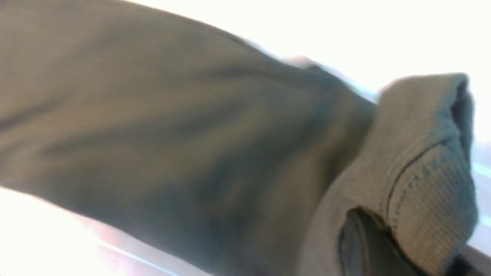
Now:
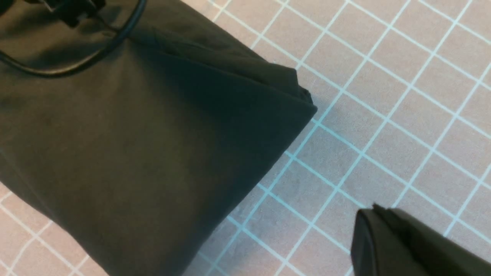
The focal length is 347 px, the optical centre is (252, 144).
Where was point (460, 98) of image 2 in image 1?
out of view
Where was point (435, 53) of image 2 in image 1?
out of view
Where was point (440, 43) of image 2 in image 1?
out of view
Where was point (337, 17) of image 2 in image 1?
out of view
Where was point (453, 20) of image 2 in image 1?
out of view
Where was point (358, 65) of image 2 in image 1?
out of view
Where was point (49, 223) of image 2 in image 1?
[94, 223]
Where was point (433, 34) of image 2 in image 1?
out of view
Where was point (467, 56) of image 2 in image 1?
out of view
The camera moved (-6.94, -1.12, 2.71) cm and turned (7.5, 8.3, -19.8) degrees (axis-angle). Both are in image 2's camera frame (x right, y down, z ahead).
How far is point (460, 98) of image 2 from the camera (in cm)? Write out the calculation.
In image 1: out of view, so can't triangulate
Depth ≈ 32.3 cm
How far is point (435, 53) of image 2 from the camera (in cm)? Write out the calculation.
In image 1: out of view, so can't triangulate
Depth ≈ 33.2 cm
